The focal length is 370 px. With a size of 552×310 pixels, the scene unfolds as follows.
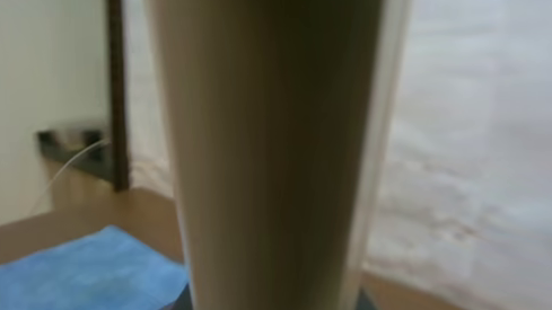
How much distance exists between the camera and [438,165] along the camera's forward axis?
0.514m

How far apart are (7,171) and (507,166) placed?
78.45 inches

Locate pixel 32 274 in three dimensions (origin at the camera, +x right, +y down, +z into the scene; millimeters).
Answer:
(-411, 202, 615)

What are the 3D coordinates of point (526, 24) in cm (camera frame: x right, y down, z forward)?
(29.3, -15.3, 43.2)

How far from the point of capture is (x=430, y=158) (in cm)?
52.0

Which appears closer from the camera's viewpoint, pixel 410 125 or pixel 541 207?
pixel 541 207

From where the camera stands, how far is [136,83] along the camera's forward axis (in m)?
0.964

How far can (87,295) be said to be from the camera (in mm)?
554

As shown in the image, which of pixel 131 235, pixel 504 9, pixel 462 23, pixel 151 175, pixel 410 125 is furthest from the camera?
pixel 151 175

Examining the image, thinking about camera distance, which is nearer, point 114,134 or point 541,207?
point 541,207

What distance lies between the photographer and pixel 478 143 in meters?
0.480

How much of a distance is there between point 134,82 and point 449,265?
0.835 meters

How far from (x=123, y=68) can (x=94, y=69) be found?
112.2 cm

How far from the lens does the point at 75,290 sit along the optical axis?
0.571 meters

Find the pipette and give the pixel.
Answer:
[272,148]

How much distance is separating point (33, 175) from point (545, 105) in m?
2.079

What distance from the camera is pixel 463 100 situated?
1.588 feet

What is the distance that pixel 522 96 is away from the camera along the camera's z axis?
444 mm
